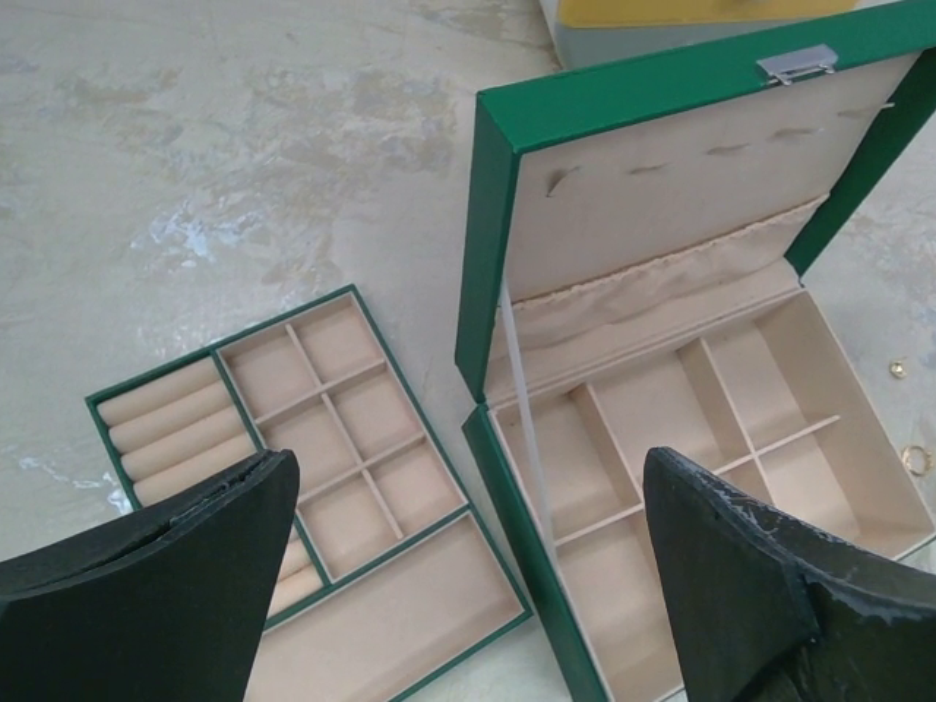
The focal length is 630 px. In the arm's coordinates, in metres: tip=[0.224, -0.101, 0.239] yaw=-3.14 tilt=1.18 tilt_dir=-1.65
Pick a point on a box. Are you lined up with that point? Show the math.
Box: pixel (679, 167)
Going straight down, the gripper lands at: (410, 530)
Gap right in the image ≈ 0.097 m
Gap up in the image ≈ 0.139 m
Image right, in the arm's axes = (cos(yaw), sin(yaw)) = (cos(-3.14), sin(-3.14)) = (-1.000, -0.002)
Image up, in the arm's axes = (-sin(yaw), cos(yaw)) = (0.002, -1.000)
Move = gap right · image right + gap up · image up = 0.097 · (-1.000, -0.002) + 0.139 · (0.002, -1.000) = (-0.097, -0.139) m
New position = tip + move = (0.224, -0.101) + (-0.097, -0.139) = (0.127, -0.240) m
Distance to move = √((-0.097)² + (-0.139)²) = 0.169 m
Lined up (within 0.02 m)? 0.169 ≥ 0.02, so no
